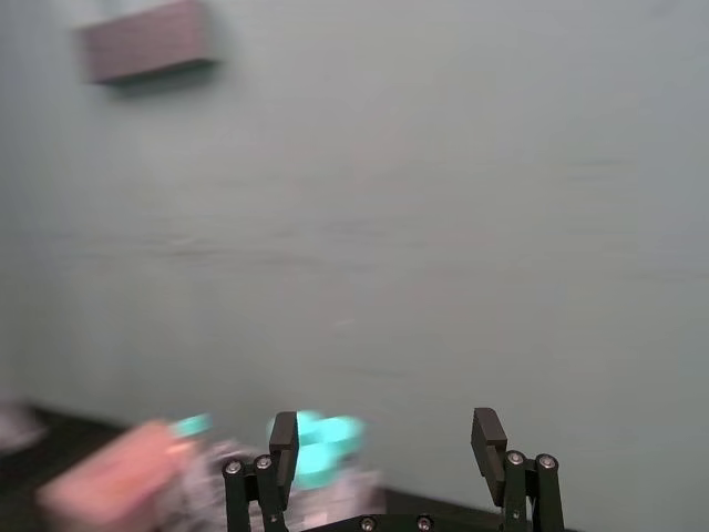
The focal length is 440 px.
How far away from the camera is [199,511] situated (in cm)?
35.7

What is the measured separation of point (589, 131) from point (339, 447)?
479 mm

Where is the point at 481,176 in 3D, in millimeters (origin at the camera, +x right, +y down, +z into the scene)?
(175, -124, 599)

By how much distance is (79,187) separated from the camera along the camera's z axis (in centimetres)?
88.0

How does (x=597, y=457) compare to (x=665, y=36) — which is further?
(x=597, y=457)

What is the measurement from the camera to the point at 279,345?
0.801 metres

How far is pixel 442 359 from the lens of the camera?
69.3cm

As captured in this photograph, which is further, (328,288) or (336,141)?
(328,288)

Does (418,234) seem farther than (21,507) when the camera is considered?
Yes

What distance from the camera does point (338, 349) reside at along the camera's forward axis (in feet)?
2.486

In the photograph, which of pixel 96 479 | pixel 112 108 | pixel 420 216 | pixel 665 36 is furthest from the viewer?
pixel 112 108

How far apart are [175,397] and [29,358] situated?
0.482 meters

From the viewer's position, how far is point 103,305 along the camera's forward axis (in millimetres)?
952

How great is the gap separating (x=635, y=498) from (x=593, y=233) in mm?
409

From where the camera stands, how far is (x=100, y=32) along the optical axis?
2.367 feet

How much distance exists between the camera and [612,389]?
0.613 meters

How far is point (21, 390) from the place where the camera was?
117.5 cm

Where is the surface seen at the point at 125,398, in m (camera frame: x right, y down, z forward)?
(-0.535, 0.309, 1.015)

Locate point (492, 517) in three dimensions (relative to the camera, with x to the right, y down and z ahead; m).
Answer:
(0.128, 0.230, 0.398)

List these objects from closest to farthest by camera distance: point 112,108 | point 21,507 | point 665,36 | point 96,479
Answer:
point 96,479 < point 21,507 < point 665,36 < point 112,108

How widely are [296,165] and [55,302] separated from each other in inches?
28.53

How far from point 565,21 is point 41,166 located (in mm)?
988

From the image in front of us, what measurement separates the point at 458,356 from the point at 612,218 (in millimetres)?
291
